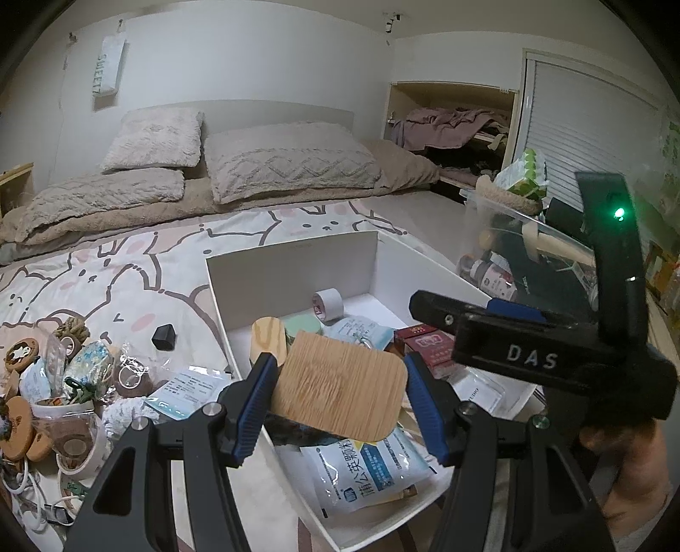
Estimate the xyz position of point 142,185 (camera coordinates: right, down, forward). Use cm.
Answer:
(-60.6, -32.8, 59.2)

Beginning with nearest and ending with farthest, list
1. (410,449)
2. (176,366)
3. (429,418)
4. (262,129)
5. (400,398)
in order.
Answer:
(429,418) → (400,398) → (410,449) → (176,366) → (262,129)

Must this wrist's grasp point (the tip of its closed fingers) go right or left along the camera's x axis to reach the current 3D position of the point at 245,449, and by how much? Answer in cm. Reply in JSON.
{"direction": "left", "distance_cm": 2.9}

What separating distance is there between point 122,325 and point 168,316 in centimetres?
8.5

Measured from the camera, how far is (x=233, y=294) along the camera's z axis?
314mm

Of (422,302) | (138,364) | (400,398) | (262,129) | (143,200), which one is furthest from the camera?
(262,129)

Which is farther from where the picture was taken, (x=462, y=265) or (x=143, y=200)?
(x=143, y=200)

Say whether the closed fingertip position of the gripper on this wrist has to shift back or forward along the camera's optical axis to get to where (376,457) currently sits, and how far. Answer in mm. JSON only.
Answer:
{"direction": "forward", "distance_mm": 49}

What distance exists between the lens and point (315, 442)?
20.3 centimetres

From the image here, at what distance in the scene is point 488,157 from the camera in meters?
1.02

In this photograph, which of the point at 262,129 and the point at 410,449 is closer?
the point at 410,449

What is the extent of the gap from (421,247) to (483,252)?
7.26 inches

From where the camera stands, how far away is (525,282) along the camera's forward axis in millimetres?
375

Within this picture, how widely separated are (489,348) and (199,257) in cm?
52.6

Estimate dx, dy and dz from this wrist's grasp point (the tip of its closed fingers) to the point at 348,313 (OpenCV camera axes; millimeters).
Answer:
(17, -1, 268)

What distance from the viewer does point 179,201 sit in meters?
0.65

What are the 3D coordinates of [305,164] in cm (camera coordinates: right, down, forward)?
(-11.2, -45.0, 84.3)

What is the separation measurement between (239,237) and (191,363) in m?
0.37

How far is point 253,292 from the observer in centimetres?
33.1

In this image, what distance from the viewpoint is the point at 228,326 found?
1.090 feet

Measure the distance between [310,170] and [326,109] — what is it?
0.57 meters

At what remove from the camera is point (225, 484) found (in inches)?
1.88

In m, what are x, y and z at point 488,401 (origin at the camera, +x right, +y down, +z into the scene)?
(0.174, 0.127, 0.243)

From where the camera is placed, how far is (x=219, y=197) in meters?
0.71

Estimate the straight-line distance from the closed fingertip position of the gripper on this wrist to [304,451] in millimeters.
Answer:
111

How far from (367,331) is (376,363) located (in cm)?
21.9

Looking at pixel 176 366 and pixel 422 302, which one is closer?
pixel 422 302
